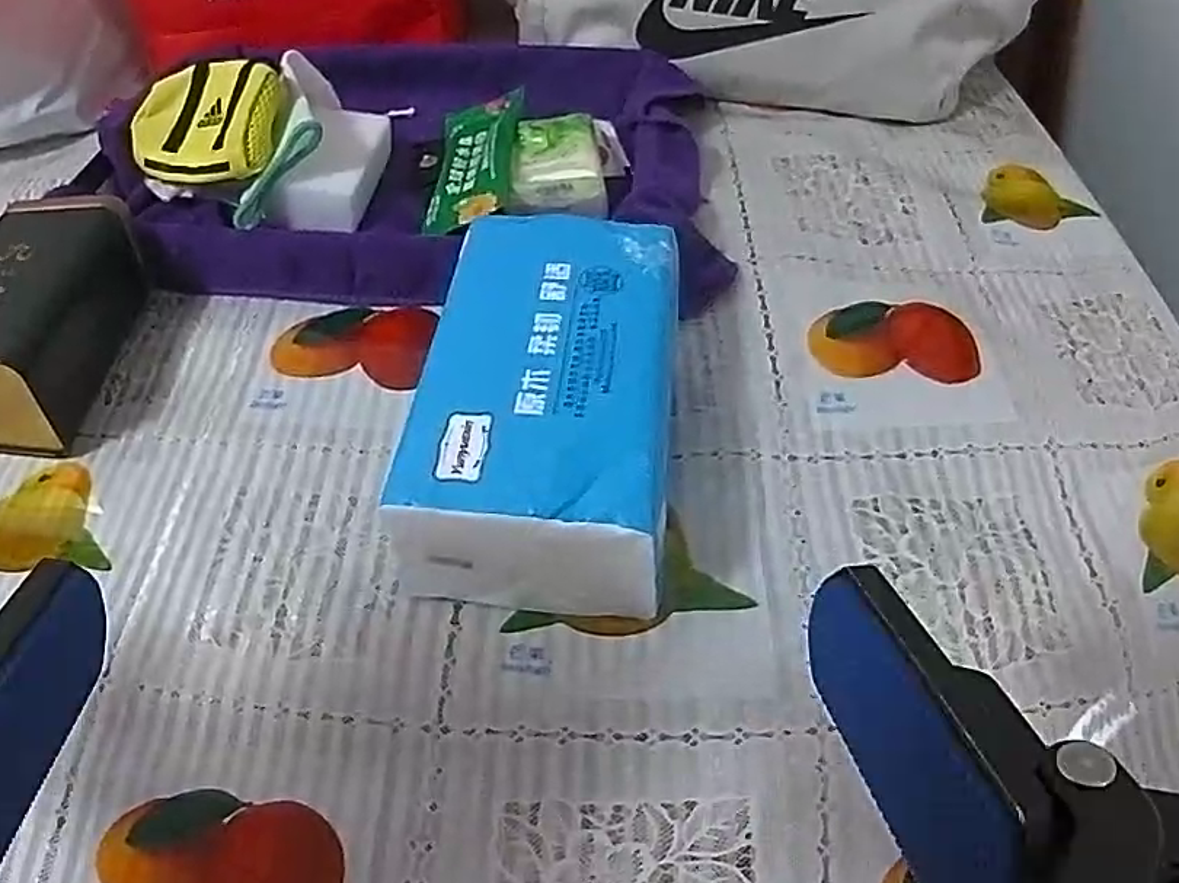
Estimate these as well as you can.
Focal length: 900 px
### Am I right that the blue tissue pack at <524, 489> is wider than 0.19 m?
No

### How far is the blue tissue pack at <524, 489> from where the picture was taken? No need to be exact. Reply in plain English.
Around 0.27 m.

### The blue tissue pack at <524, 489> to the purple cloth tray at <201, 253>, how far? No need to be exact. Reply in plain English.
It comes to 0.24 m.

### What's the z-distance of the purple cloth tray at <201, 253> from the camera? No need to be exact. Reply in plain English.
0.44 m or so.

